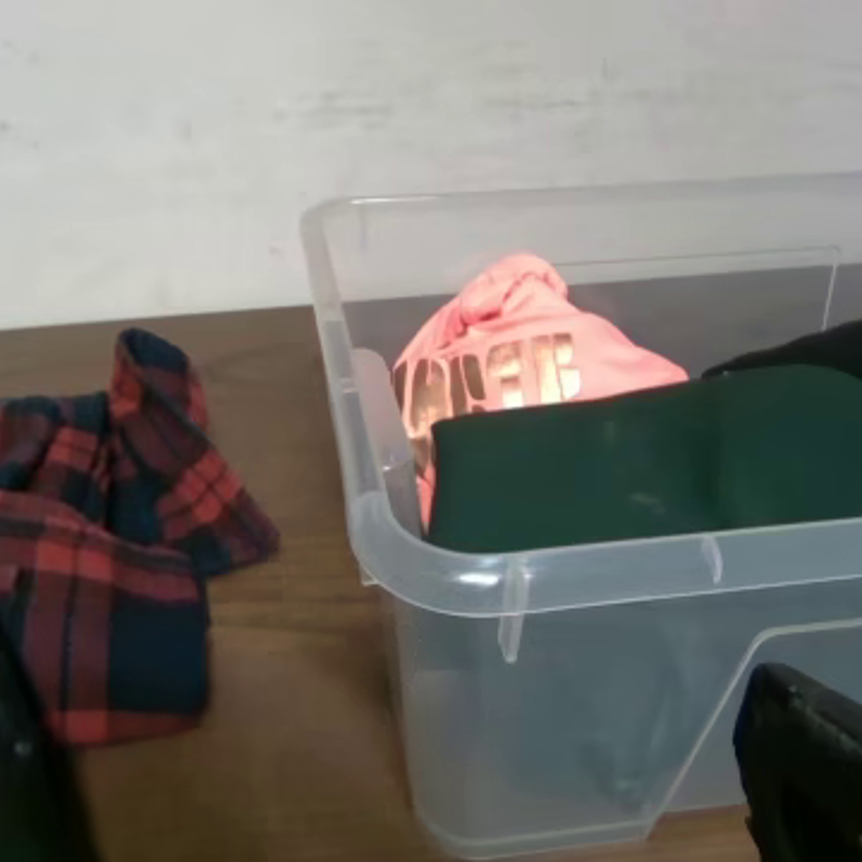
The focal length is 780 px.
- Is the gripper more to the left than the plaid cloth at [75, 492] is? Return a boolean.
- false
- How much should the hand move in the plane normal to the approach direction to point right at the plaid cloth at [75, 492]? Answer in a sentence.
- The alignment correction needed for the plaid cloth at [75, 492] in the gripper's own frame is 119 millimetres to the left and 98 millimetres down.
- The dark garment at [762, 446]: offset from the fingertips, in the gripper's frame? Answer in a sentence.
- In the gripper's own frame, the offset from the fingertips to the dark garment at [762, 446] is 147 millimetres to the right, 53 millimetres down and 175 millimetres forward.
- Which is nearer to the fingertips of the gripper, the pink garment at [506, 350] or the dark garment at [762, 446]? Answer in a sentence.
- Of the two candidates, the pink garment at [506, 350] and the dark garment at [762, 446], the one nearest the TCP is the dark garment.
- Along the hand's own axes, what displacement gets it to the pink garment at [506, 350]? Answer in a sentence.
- The hand-frame displacement from the fingertips to the pink garment at [506, 350] is 74 millimetres to the right, 55 millimetres down and 278 millimetres forward.
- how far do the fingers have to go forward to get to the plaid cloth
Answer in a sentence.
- To be level with the plaid cloth, the gripper must still advance 219 millimetres.
